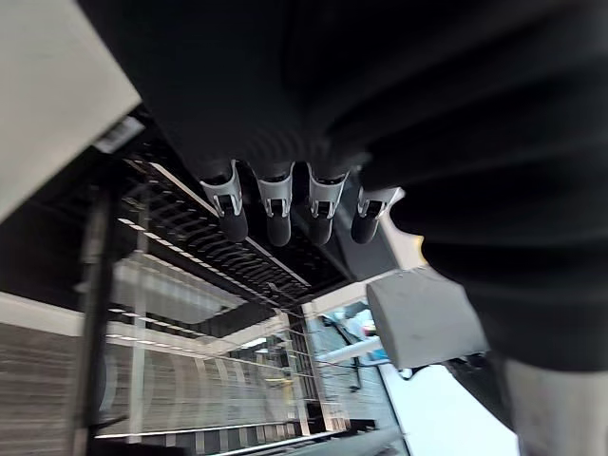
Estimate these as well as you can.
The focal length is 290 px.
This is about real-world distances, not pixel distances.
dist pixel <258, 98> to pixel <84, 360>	31.3 centimeters.
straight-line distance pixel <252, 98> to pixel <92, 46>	25.9 centimeters.
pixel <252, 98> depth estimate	6.8 centimeters.
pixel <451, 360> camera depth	29.9 centimeters.
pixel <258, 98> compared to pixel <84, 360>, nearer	Pixel <258, 98>.
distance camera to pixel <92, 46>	23.0 centimeters.
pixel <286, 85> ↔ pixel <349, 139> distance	1.8 centimeters.
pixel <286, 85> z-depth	6.4 centimeters.
